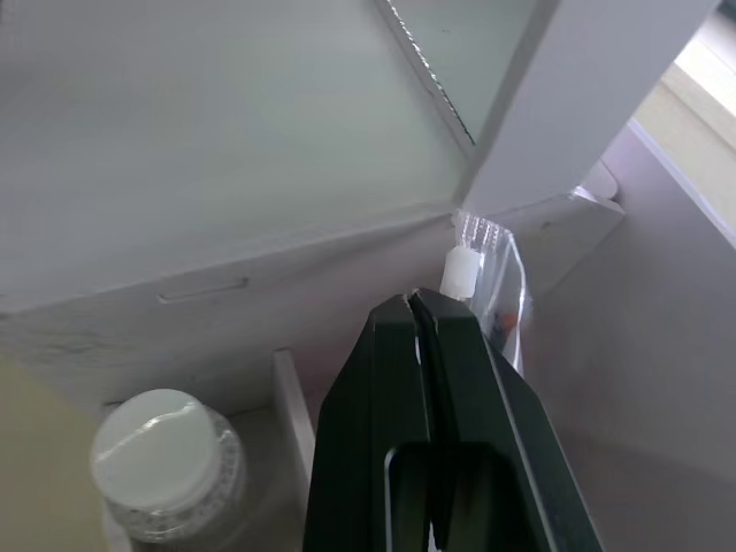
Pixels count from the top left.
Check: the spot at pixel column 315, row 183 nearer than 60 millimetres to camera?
No.
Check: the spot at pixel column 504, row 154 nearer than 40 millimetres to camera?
No.
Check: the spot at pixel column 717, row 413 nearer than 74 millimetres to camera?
No.
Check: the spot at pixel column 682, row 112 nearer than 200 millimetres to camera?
No.
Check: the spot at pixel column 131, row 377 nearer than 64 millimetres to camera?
No.
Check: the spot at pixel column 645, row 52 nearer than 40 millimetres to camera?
No.
